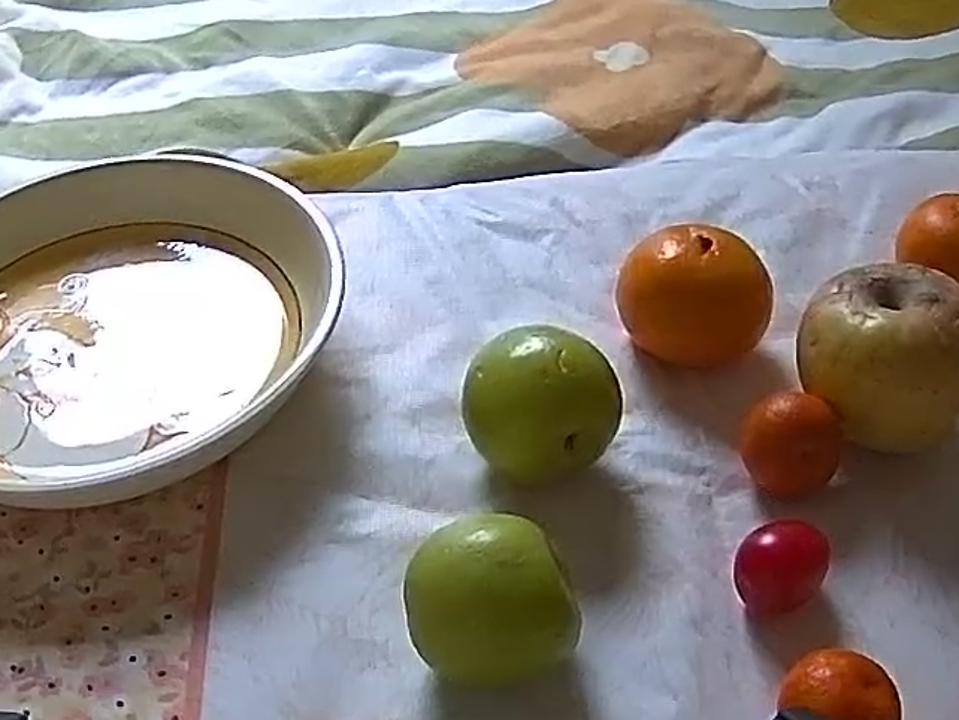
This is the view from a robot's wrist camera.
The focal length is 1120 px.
Before the grasp: does the small green fruit at (493, 614) fit within a 0.08 m grip aperture? Reply YES or NO. YES
